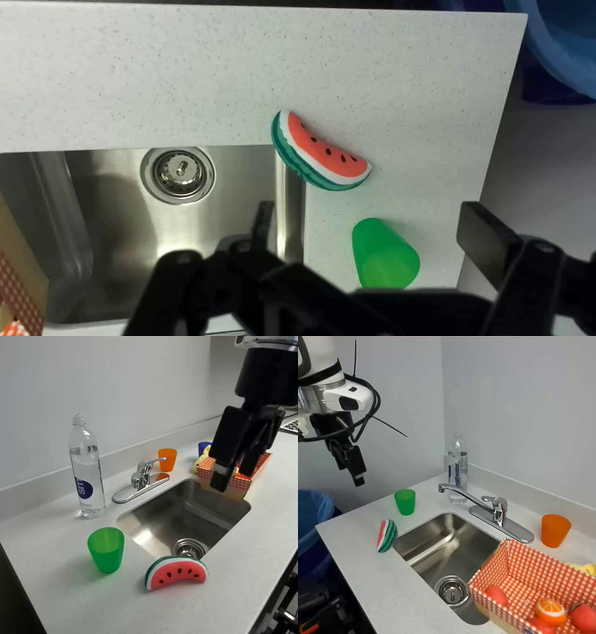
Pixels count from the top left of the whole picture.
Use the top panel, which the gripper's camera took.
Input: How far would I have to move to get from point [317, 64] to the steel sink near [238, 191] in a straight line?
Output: Just about 305 millimetres.
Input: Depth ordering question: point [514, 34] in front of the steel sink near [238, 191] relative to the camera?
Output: yes
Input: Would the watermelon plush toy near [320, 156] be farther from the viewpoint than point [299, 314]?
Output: yes
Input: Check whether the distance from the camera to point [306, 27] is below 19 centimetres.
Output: no
